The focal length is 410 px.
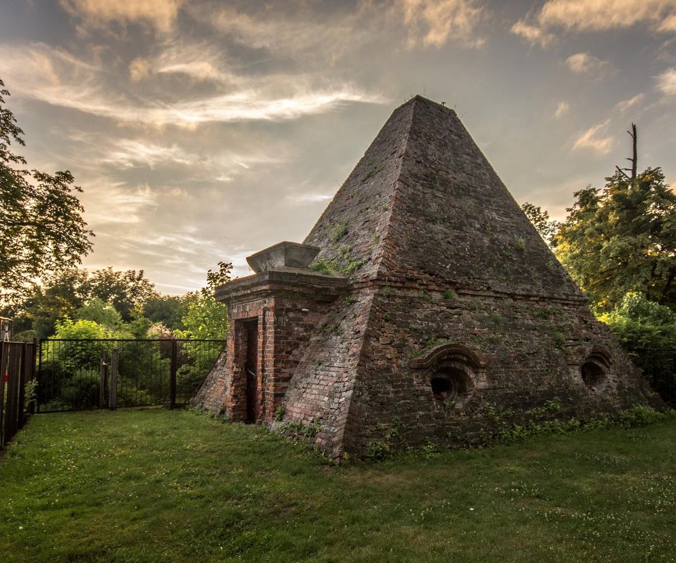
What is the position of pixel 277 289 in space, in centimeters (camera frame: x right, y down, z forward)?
(-116, 15, 782)

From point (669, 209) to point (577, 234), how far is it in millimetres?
3719

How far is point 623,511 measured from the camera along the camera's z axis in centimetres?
457

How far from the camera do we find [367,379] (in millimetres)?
6527

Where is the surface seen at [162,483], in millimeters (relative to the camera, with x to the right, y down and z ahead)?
(-2221, 2547, 5203)

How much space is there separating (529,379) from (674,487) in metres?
3.12

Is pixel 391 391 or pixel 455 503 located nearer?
pixel 455 503

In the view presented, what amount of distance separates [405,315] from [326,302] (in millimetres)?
1714

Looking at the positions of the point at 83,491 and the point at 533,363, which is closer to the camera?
the point at 83,491

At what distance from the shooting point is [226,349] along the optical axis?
1067 centimetres

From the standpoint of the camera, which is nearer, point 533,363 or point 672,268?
point 533,363

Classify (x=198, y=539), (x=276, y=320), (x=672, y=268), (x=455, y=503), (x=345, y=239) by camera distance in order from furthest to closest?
(x=672, y=268) > (x=345, y=239) > (x=276, y=320) > (x=455, y=503) > (x=198, y=539)

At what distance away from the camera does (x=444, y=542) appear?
386 cm

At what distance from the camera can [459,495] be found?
16.3ft

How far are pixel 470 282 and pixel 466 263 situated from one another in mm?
482

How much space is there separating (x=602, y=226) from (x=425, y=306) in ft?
52.0

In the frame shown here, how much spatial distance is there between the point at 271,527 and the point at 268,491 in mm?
823

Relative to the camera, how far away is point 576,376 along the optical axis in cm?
903

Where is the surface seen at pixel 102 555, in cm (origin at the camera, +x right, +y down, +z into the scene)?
(-204, 236, 356)

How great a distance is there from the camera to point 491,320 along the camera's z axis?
8.48 metres

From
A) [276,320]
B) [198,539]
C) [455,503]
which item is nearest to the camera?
[198,539]

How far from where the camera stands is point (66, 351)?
493 inches

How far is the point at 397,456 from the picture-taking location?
20.0ft
